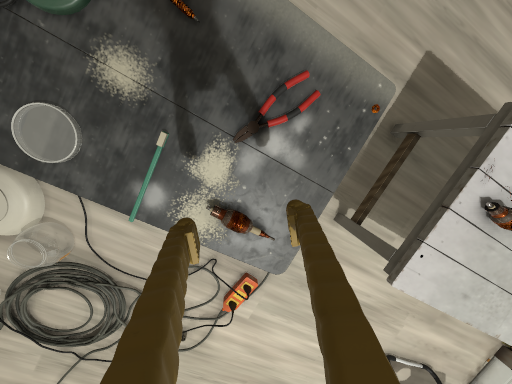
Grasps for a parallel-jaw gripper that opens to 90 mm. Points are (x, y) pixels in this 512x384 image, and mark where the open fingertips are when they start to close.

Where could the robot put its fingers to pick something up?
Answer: [[271, 85], [285, 127]]

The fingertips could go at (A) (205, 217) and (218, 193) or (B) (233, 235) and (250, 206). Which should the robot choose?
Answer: B

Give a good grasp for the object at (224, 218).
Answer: [[235, 233], [249, 209]]

